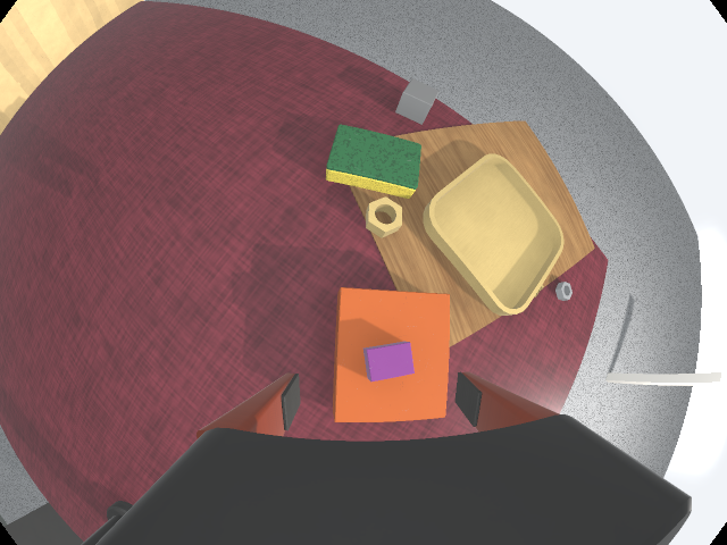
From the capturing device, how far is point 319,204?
1.038ft

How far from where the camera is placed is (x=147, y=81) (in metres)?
0.32

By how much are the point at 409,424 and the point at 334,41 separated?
82.72 inches

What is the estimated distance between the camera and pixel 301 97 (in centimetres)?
35.0

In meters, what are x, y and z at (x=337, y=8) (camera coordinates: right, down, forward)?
(-0.215, -2.222, 1.539)

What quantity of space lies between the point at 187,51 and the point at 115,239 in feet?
1.36

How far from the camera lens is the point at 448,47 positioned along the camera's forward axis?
159.2 centimetres

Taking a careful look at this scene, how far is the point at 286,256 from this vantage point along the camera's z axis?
298mm

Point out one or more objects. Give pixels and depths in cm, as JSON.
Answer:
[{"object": "tray", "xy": [495, 233], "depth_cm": 34.3}, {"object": "block", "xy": [389, 361], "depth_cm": 22.9}, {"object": "nut", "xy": [390, 211], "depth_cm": 31.7}, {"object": "sponge", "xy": [374, 161], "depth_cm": 30.2}, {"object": "box", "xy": [383, 327], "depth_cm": 25.4}]

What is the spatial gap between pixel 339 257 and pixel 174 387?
25.0 centimetres

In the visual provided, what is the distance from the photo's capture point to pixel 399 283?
12.17 inches

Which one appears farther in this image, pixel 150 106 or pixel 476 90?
pixel 476 90

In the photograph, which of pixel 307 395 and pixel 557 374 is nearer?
pixel 307 395

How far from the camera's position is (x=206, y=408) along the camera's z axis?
24.6 cm

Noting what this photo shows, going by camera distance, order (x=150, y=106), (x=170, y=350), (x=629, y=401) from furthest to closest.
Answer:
1. (x=629, y=401)
2. (x=150, y=106)
3. (x=170, y=350)

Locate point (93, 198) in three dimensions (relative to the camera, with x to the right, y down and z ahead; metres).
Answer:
(-0.415, -0.115, 0.264)

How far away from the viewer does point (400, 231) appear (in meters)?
0.32

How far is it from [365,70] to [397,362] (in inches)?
17.81
